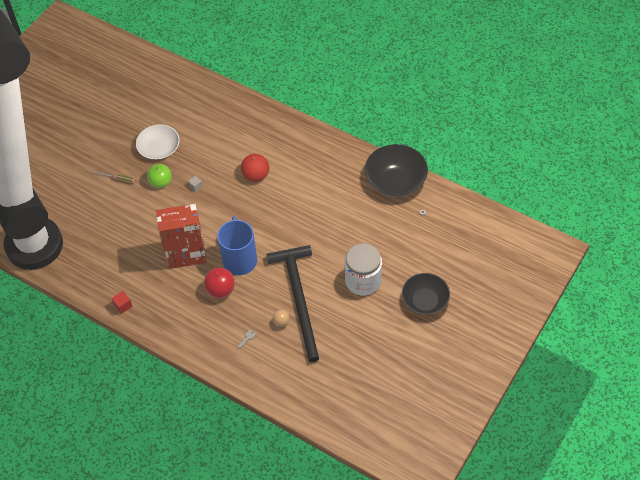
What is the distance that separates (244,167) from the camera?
2885 mm

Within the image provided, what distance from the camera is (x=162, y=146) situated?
117.93 inches

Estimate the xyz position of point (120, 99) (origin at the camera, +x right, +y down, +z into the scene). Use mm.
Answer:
(-543, -383, 3094)

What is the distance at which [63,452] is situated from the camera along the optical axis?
130.33 inches

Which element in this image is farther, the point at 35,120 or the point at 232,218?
the point at 35,120

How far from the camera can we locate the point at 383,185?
2.903 m

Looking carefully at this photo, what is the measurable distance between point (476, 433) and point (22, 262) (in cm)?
116.6

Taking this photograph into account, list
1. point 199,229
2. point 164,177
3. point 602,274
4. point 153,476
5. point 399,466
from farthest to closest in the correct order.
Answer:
1. point 602,274
2. point 153,476
3. point 164,177
4. point 199,229
5. point 399,466

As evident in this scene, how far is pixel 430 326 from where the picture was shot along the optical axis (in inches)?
105.55

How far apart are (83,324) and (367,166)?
116.9 cm

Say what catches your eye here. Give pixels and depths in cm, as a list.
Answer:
- block [122,302]: 270.6 cm
- bowl [157,142]: 300.3 cm

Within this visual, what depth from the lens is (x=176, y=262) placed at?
277.2 centimetres

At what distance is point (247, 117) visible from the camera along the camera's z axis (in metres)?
3.045

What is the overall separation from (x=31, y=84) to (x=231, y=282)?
0.898m

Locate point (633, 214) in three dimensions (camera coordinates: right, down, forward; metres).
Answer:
(1.021, -0.083, 3.699)

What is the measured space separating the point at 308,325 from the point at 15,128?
799 millimetres

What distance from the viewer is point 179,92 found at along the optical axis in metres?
3.100

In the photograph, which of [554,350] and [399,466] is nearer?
[399,466]
